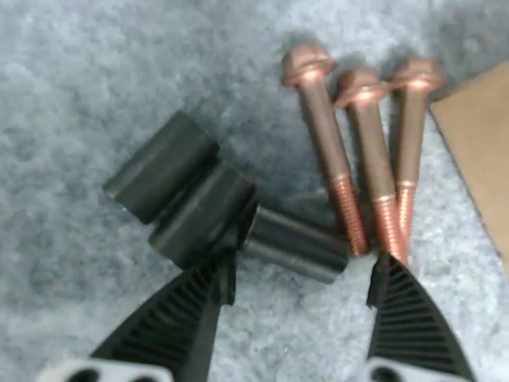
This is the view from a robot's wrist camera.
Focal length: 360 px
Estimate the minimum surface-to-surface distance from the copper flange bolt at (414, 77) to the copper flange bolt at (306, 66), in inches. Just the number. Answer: 0.5
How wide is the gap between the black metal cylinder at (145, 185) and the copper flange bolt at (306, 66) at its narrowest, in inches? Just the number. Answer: 1.3
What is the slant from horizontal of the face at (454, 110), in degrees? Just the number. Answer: 89
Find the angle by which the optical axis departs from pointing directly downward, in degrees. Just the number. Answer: 11
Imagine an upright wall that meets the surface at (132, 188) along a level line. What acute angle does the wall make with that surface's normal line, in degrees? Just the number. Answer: 8
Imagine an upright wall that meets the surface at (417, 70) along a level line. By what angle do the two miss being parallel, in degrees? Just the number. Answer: 75
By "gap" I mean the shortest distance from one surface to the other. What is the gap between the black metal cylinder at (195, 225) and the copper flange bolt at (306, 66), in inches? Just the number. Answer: 1.0
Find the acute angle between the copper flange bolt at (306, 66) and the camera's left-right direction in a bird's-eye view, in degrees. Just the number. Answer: 67
